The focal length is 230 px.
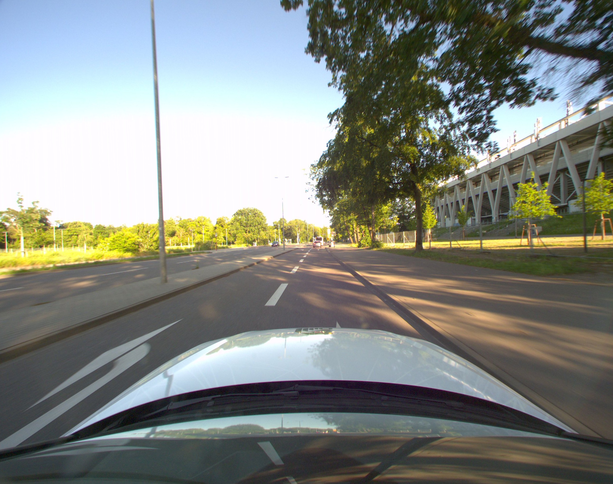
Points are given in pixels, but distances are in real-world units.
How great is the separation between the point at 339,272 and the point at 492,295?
20.9ft

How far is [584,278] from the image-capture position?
6096 mm

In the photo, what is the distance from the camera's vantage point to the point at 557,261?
8854 mm

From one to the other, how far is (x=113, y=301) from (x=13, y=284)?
7.55 metres

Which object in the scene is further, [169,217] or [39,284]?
[169,217]

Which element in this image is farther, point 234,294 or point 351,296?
point 234,294

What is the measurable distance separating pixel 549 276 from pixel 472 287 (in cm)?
264

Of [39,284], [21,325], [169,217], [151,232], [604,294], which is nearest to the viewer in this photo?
[21,325]

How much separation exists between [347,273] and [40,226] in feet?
87.1

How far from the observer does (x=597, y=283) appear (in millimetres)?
5609

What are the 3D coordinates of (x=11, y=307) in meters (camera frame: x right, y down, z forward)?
(-7.44, 1.63, 5.69)

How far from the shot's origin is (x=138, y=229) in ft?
105

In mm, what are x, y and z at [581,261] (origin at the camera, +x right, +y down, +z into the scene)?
(10388, 782, 8791)

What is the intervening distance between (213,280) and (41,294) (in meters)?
4.87

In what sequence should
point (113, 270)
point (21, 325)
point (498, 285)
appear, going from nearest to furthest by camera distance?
point (21, 325)
point (498, 285)
point (113, 270)

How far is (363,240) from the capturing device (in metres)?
36.1

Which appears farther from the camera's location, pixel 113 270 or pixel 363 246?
pixel 363 246

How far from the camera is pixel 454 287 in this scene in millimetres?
6227

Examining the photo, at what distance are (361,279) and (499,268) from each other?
196 inches

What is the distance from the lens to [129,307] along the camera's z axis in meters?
5.07

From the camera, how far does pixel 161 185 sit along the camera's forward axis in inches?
324

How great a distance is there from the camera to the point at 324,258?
19844mm

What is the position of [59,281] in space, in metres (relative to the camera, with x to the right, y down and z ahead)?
(-10.33, 1.67, 9.42)
